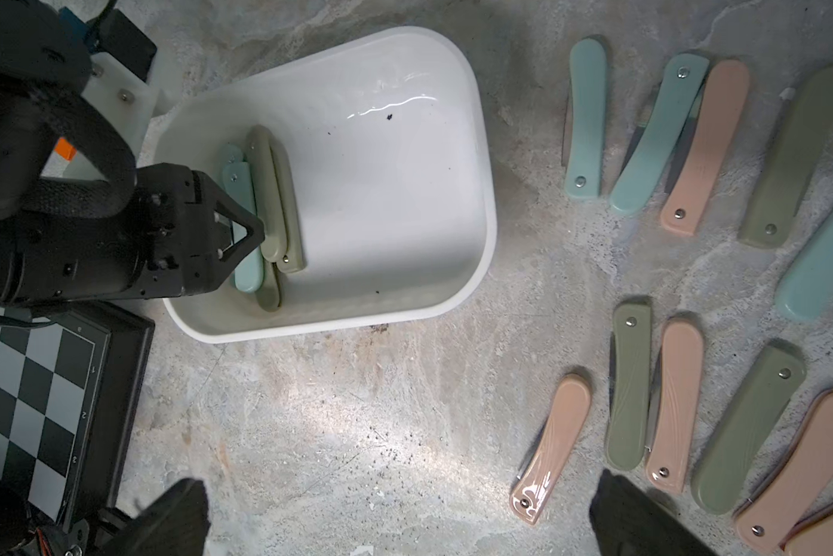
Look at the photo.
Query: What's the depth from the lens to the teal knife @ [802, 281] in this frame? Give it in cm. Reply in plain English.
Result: I'd estimate 22.9 centimetres.
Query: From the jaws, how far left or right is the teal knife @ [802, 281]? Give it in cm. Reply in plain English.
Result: Around 23.3 centimetres right.
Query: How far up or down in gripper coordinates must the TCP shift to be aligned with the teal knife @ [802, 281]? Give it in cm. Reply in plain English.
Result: Go 2.0 centimetres down.
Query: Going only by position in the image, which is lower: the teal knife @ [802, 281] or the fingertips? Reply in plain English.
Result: The fingertips are lower in the image.
